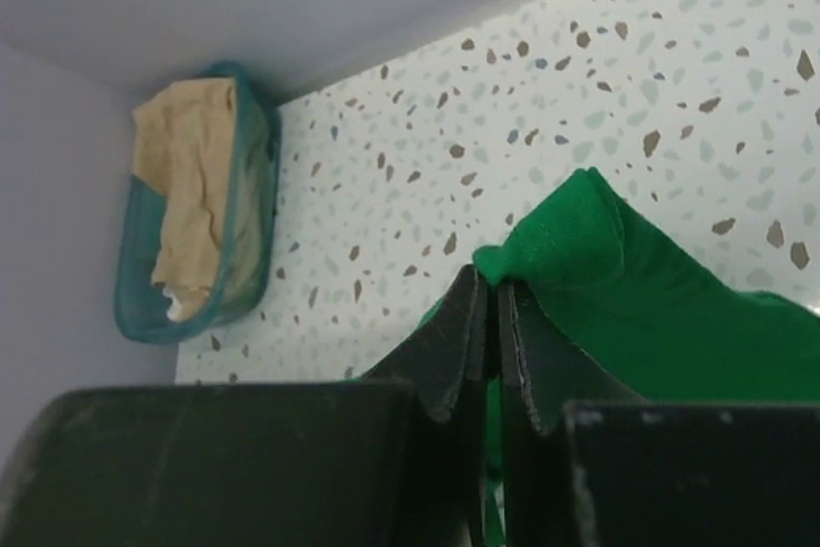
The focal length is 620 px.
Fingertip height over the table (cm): 37.8
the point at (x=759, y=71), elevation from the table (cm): 0.0
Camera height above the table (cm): 50.1
